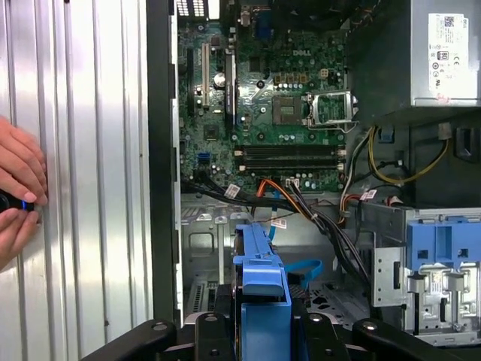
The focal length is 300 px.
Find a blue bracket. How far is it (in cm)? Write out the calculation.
Location: (449, 242)
Edges: (442, 221), (444, 264)
Span in pixels = sqrt((444 - 442)**2 + (264 - 221)**2) = 43 px
Actual span ~ 4.3 cm
Depth = focal length * actual span / span in pixels = 300 * 4.3 / 43 = 30.0 cm
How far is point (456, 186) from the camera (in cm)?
35.2
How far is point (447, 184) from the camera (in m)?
0.367
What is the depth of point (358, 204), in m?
0.384
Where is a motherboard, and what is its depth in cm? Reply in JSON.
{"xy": [266, 105], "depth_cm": 43.0}
